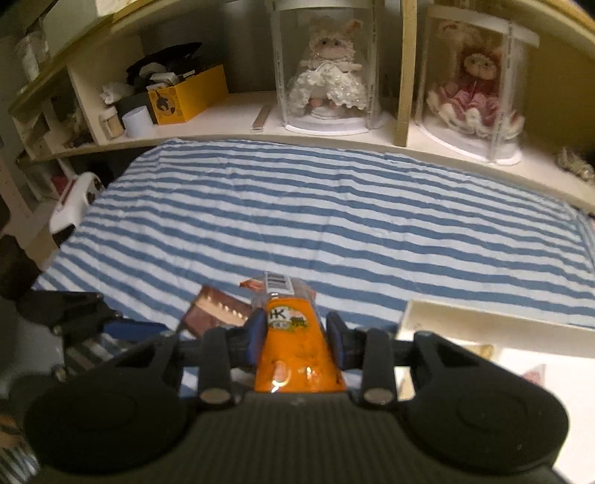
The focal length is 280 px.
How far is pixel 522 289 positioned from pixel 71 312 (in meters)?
0.412

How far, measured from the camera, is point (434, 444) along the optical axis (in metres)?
0.038

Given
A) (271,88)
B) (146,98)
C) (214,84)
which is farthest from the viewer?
(271,88)

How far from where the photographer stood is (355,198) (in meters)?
0.307

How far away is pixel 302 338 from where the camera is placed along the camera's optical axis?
119 millimetres

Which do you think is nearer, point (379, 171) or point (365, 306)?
point (365, 306)

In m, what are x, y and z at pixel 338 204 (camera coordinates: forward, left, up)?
(0.302, -0.046, 0.054)

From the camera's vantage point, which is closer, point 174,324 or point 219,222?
point 174,324

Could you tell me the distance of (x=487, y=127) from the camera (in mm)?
298

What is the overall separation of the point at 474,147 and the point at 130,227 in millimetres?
493

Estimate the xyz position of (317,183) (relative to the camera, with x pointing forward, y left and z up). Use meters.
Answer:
(0.328, -0.025, 0.085)

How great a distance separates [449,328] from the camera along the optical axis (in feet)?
0.636

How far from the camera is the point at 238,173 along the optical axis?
0.354 m

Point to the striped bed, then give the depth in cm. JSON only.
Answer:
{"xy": [335, 223], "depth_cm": 28.7}

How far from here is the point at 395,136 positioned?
13.62 inches

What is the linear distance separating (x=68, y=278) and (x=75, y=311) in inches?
6.25

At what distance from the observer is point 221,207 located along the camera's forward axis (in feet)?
1.051

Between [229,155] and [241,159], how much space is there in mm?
24

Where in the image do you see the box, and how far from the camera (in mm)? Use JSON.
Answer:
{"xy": [483, 317], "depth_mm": 174}
